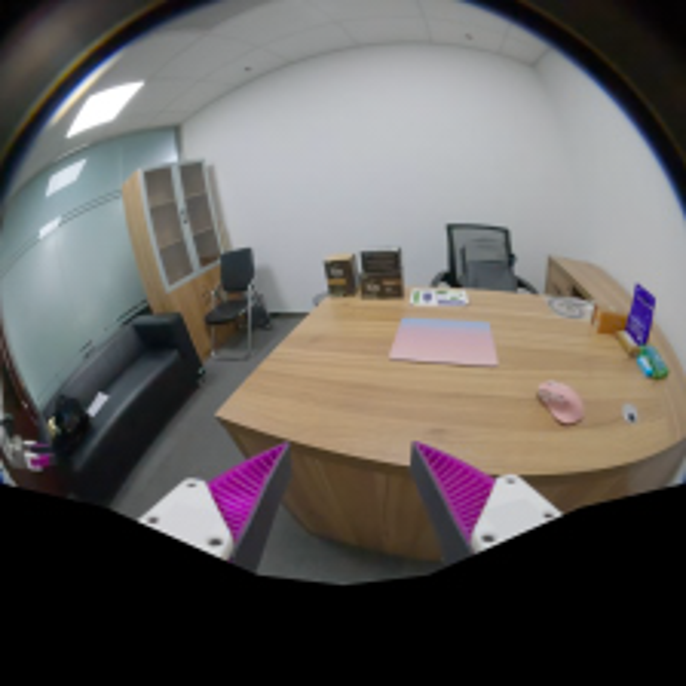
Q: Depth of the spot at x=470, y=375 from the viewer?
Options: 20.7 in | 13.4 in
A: 20.7 in
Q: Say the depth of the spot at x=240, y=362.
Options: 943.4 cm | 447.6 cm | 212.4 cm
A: 212.4 cm
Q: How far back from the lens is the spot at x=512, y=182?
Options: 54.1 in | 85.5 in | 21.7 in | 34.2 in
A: 54.1 in
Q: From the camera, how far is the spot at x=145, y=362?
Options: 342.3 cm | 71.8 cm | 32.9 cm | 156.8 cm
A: 156.8 cm
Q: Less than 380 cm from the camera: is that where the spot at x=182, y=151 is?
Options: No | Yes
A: Yes
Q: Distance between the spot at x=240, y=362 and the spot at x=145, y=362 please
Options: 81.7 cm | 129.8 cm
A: 81.7 cm
